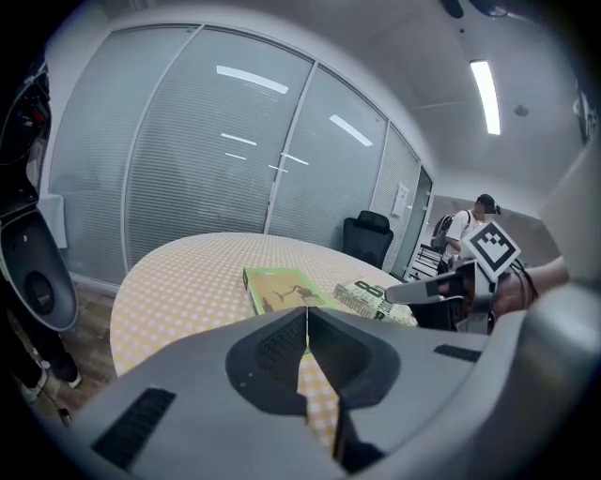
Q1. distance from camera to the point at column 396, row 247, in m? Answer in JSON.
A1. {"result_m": 2.07}

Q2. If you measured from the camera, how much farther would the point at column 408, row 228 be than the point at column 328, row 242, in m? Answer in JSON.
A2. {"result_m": 1.05}

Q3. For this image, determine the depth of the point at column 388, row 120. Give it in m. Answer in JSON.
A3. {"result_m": 1.27}

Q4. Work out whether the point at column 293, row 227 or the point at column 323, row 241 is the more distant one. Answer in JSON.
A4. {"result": "point at column 323, row 241"}

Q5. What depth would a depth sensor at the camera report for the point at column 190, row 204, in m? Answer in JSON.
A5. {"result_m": 0.78}

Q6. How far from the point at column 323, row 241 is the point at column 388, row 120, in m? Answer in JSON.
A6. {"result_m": 1.72}

